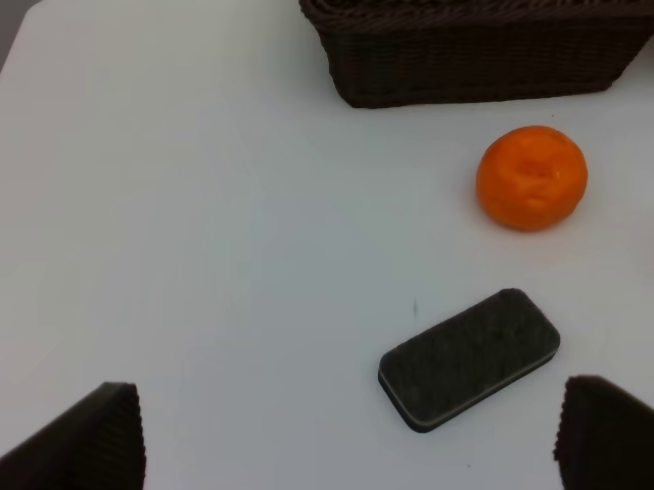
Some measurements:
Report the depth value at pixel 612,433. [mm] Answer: 96 mm
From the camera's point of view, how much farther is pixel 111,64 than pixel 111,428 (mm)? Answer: 451 mm
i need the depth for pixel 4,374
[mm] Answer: 389 mm
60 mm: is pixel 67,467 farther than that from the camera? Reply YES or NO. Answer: YES
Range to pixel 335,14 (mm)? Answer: 436 mm
